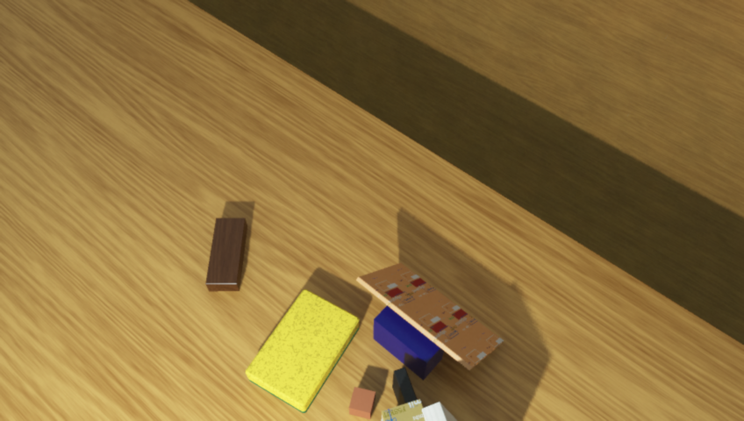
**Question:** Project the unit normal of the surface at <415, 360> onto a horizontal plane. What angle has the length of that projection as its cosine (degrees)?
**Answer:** 1 degree

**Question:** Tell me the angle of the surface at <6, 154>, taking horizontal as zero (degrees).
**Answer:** 0 degrees

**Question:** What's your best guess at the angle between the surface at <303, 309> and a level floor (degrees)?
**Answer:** 0 degrees

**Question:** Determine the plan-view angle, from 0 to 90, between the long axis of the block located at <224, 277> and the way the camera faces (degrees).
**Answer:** 0 degrees

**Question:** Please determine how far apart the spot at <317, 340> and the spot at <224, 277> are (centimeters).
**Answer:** 13.7 centimeters

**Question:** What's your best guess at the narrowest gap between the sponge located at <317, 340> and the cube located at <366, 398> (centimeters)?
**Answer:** 3.3 centimeters

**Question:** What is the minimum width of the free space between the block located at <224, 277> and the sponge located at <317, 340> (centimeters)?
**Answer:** 7.2 centimeters

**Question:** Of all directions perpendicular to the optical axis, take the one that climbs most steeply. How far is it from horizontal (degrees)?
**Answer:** 34 degrees

